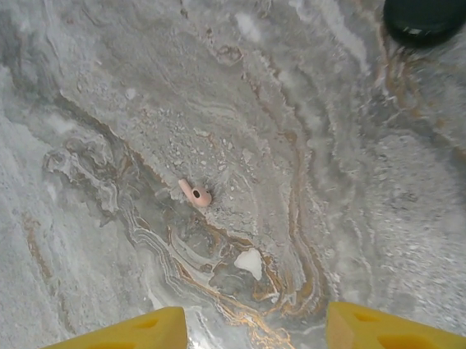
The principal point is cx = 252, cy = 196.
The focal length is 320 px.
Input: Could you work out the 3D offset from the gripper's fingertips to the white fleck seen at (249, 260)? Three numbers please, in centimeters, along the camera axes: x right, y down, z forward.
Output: (-0.3, 0.8, 12.6)
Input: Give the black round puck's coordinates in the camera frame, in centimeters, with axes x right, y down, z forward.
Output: (9.7, -10.4, 18.9)
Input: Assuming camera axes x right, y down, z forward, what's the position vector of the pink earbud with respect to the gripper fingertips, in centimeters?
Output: (-3.7, -3.5, 12.9)
